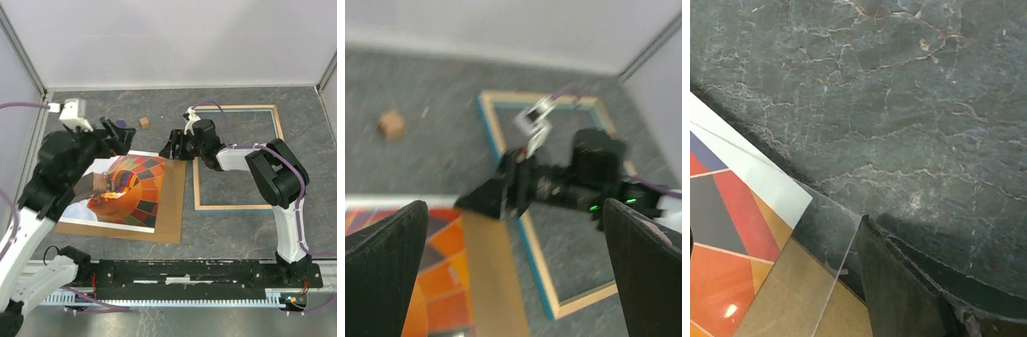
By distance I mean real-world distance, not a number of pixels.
[request] How far are the spot at 850,220 and the spot at 769,119 from each other?
[reply] 61 millimetres
[request] What depth would a depth sensor at the camera report for the spot at 824,148?
[reply] 166 millimetres
[request] in the picture how much farther away the spot at 709,328 is than the spot at 850,220
[reply] 26 millimetres
[request] Which one is more distant from the lens: the spot at 769,119 or the spot at 986,223?
[reply] the spot at 769,119
[request] Estimate the camera's range to the spot at 995,28.
[reply] 139 millimetres
